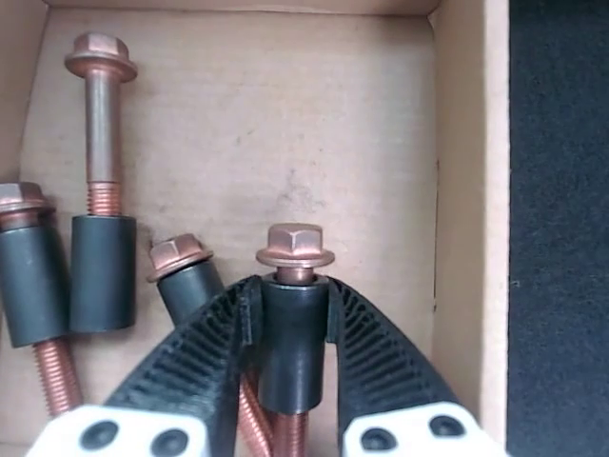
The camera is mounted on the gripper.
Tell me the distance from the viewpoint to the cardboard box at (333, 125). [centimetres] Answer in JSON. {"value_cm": 15.6}
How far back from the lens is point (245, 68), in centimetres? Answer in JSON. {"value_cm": 16.1}
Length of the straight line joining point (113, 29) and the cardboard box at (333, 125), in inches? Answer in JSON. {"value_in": 3.6}
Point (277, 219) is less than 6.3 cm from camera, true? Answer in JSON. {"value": false}
